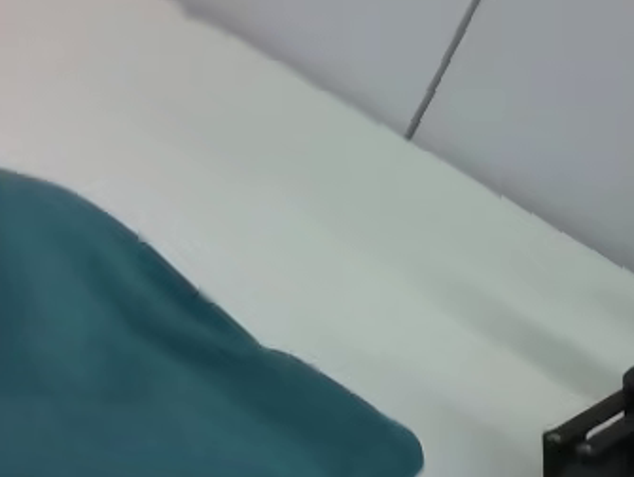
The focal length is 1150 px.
farther target (the spot at pixel x=309, y=260, the spot at pixel x=288, y=358) - the spot at pixel x=309, y=260
range to the spot at pixel x=74, y=84 - 64.1 cm
distance camera to the spot at pixel x=146, y=48 - 76.6 cm
the spot at pixel x=65, y=443 distance from lens - 35.6 cm
